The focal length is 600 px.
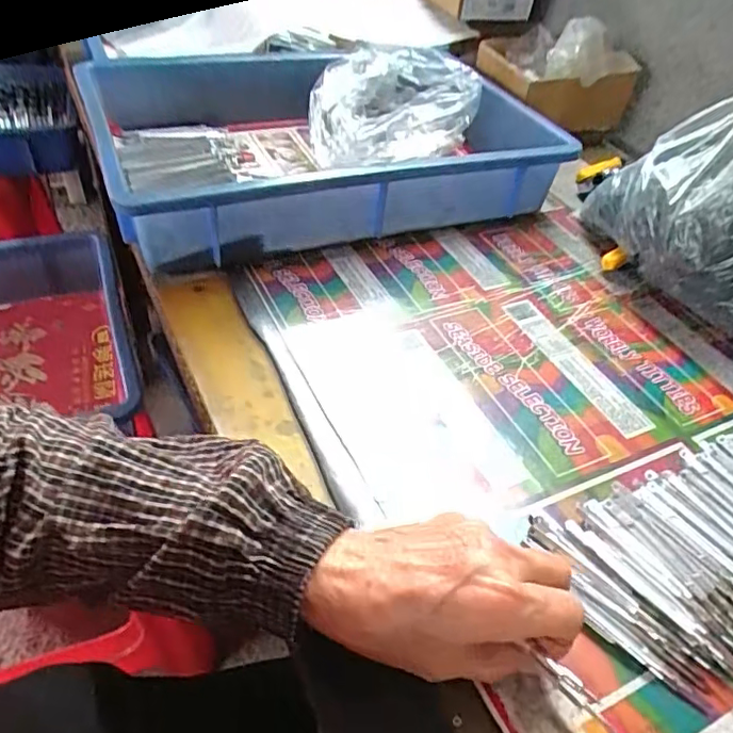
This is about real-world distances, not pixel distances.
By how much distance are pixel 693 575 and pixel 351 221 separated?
1.212 ft

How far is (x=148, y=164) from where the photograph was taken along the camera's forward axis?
22.87 inches

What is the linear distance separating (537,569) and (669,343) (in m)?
0.307

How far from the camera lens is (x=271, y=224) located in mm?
500

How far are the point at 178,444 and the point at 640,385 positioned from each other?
1.125ft

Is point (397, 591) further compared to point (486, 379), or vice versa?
point (486, 379)

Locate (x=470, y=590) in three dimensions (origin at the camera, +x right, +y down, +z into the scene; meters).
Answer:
(0.044, 0.094, 0.251)

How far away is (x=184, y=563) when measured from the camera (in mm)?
263

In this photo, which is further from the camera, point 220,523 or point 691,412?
point 691,412

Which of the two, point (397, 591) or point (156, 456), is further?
point (156, 456)

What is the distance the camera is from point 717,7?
609mm

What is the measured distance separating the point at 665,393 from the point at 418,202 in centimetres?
27.2

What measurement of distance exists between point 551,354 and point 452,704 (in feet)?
0.902

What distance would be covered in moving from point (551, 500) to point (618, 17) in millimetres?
609

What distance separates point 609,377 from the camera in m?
0.467

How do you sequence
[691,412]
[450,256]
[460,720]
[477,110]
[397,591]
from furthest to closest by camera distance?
[477,110], [450,256], [691,412], [460,720], [397,591]

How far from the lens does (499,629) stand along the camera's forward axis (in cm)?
25.5

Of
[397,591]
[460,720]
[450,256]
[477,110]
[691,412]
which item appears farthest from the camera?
[477,110]

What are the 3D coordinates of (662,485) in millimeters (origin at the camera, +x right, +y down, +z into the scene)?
(184, 74, 373)

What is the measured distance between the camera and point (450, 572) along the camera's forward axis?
0.258m

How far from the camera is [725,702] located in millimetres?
300

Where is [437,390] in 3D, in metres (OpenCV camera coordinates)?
(0.051, 0.017, 0.435)

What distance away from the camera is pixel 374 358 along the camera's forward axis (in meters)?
0.452
